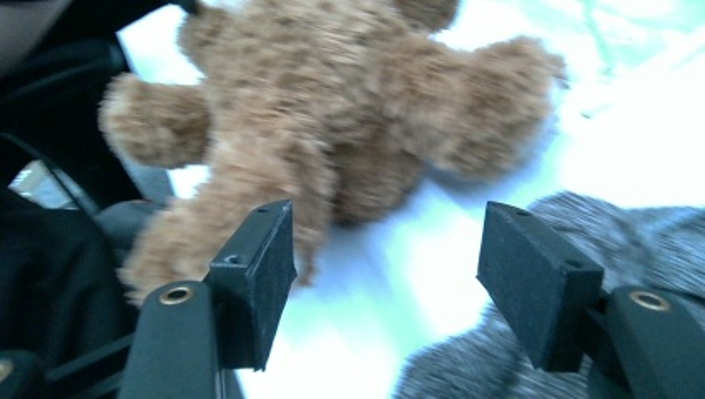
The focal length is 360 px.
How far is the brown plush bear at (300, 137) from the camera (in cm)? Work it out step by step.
True span ~ 23.3 cm
Opposite edges: (131, 156), (551, 110)
Span in pixels = sqrt((551 - 131)**2 + (156 - 110)**2) = 423 px
Distance from the camera = focal length * true span / span in pixels = 360 * 23.3 / 423 = 19.8 cm
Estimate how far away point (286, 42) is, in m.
0.183
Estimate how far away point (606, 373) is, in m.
0.065
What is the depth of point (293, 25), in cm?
18.3
